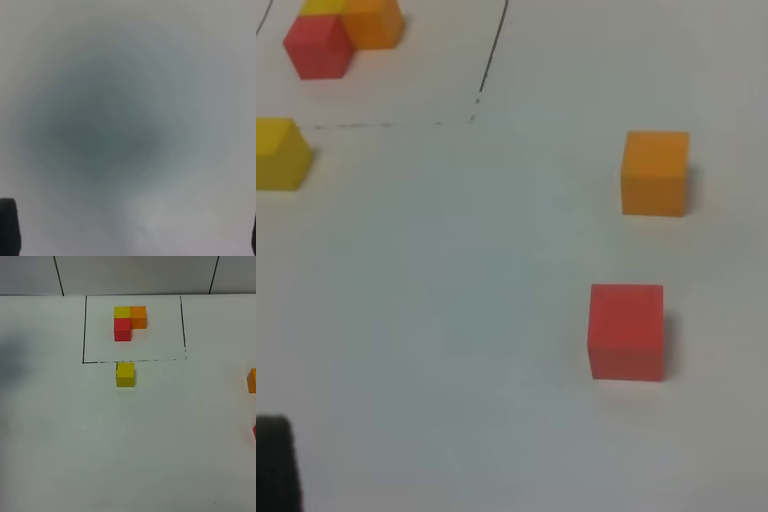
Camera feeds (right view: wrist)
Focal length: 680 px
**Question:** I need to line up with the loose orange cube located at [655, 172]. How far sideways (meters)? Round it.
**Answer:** right: 0.09 meters

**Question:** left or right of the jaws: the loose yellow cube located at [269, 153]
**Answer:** left

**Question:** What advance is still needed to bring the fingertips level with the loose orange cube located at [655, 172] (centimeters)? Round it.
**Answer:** approximately 32 centimeters

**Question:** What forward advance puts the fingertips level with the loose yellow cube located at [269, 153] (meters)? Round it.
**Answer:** approximately 0.40 meters

